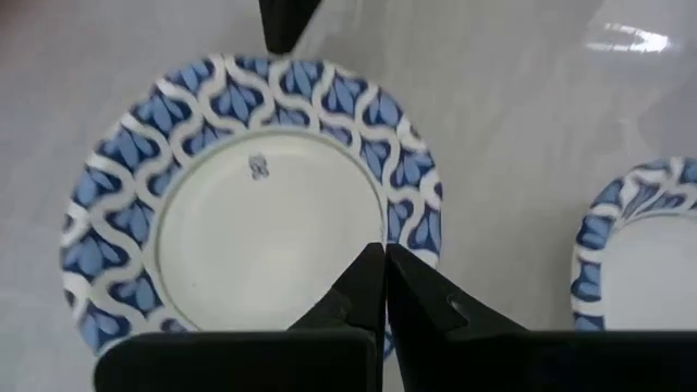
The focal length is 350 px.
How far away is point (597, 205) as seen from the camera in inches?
6.92

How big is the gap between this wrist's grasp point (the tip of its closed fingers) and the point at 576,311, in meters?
0.103

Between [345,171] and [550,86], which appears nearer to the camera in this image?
[345,171]

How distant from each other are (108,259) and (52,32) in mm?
211

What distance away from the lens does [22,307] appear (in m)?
0.179

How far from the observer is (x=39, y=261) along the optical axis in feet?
0.621

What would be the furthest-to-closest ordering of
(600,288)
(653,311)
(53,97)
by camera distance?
(53,97)
(653,311)
(600,288)

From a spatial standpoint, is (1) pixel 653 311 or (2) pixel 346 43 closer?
(1) pixel 653 311

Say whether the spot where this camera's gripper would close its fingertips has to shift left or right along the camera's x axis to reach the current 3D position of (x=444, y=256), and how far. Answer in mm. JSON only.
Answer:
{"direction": "right", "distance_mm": 44}

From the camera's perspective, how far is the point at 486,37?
286mm

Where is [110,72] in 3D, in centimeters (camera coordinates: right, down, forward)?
(-17.3, -9.1, 25.0)

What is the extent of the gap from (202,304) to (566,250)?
0.210m

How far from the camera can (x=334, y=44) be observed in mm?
272

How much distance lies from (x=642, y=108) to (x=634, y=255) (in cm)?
13.3

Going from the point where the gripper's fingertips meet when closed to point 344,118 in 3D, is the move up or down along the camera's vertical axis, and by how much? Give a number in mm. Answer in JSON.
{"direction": "up", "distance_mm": 64}

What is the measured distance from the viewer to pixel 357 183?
19.9 centimetres

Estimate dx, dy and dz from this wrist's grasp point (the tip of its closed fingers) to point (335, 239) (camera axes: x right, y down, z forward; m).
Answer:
(-0.019, 0.002, 0.083)

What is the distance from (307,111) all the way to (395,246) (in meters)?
0.124

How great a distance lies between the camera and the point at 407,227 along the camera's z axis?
0.527 feet

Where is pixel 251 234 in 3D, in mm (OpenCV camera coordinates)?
(-56, 19, 194)

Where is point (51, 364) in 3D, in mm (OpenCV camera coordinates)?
(-146, 80, 169)

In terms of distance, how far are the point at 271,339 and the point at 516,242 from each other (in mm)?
209

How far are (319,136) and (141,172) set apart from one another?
100 millimetres

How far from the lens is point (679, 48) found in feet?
0.982

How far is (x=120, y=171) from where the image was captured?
0.601 feet

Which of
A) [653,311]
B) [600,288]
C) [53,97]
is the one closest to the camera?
[600,288]
